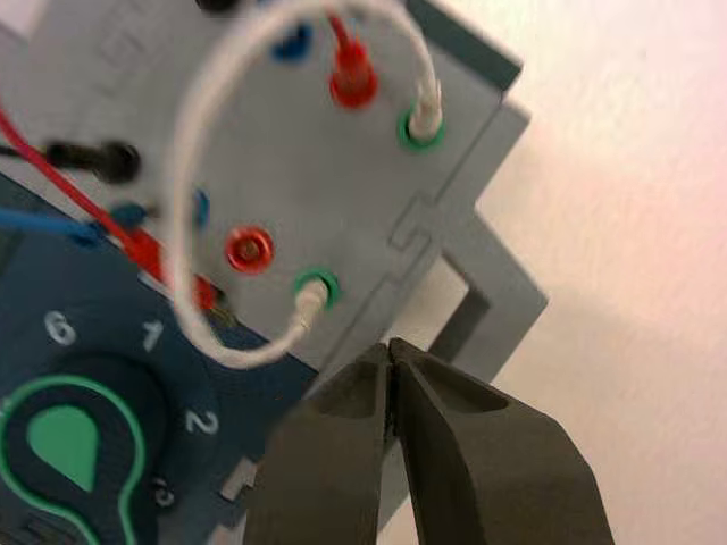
Is it pixel 577,265 or pixel 273,516 that's closer to the camera?
A. pixel 577,265
B. pixel 273,516
-> B
Is it pixel 349,424 or pixel 612,137 that's closer to the camera?
A. pixel 349,424
B. pixel 612,137
-> A
Is it pixel 291,449 or pixel 696,340 that's closer to the camera?
A. pixel 696,340
B. pixel 291,449
-> B
Tell me how far into the scene pixel 494,483 sits, measured from the camera.
A. 10.3 centimeters
B. 7.0 centimeters
C. 15.1 centimeters
D. 22.0 centimeters
-> B
Give an estimate of the distance between pixel 291,449 and pixel 273,516. Measure in cm.
-> 1.0 centimeters
